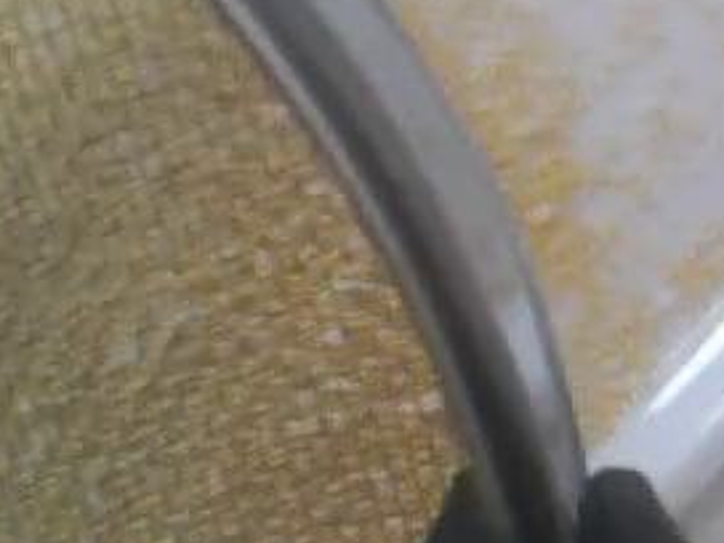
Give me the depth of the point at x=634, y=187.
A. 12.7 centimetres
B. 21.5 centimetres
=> B
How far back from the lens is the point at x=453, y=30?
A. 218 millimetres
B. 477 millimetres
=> A
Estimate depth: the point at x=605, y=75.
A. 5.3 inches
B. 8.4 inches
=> B
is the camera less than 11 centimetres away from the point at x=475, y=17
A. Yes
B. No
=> B
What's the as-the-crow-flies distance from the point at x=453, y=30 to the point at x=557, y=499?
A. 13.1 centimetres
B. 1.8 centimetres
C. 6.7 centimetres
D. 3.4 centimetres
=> A
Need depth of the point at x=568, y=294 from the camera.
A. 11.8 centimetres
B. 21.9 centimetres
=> B
